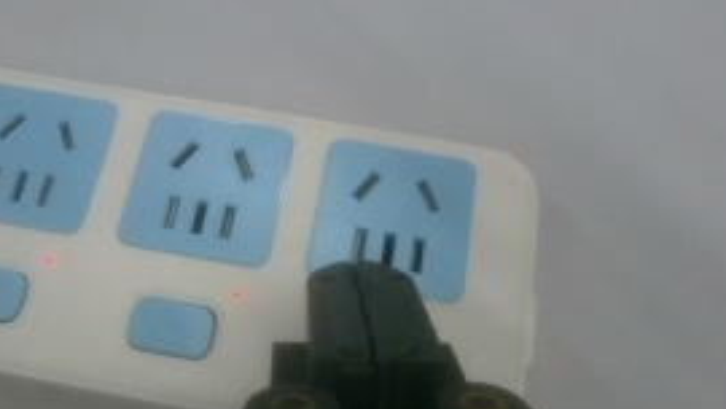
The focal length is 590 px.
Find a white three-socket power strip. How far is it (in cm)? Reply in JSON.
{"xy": [138, 238], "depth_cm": 12.8}
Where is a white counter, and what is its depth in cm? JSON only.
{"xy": [676, 111], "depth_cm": 17.3}
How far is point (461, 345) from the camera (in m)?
0.122
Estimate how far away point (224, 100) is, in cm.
17.3
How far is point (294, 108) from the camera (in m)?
0.172
